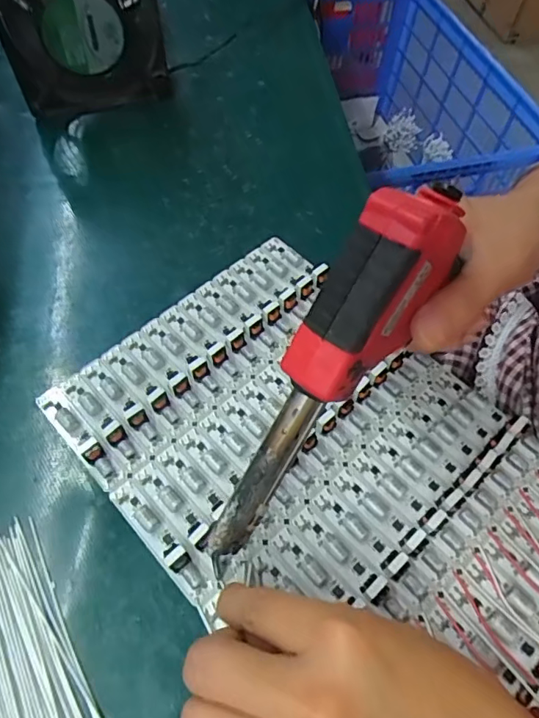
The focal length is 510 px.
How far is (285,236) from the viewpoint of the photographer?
370 mm

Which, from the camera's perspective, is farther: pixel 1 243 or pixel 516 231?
pixel 1 243

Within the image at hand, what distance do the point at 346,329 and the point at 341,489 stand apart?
0.384 feet

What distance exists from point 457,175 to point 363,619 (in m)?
0.872

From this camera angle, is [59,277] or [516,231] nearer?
[516,231]

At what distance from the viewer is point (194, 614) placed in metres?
0.243

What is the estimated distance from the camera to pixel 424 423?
29.4 cm

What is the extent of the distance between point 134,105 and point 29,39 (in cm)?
8.6

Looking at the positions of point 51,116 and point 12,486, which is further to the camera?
point 51,116

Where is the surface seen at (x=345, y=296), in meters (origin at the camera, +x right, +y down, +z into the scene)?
(0.028, -0.024, 0.191)

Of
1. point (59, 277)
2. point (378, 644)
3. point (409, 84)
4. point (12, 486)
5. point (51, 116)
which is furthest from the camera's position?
point (409, 84)

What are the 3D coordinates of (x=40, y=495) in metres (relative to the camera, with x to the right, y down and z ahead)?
(-0.121, 0.072, 0.270)

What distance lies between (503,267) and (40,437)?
9.95 inches

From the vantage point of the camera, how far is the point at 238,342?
312mm

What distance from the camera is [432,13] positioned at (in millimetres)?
1241

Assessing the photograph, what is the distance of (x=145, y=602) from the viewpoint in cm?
24.5

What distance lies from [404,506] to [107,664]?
0.161 metres

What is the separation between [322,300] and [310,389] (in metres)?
0.035

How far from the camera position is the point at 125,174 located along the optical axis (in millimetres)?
412

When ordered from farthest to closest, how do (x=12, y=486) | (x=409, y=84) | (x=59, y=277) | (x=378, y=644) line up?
(x=409, y=84)
(x=59, y=277)
(x=12, y=486)
(x=378, y=644)

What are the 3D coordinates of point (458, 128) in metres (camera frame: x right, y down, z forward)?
(0.439, -0.535, 1.184)

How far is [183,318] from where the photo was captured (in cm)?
32.9

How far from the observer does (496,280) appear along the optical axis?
22.1cm
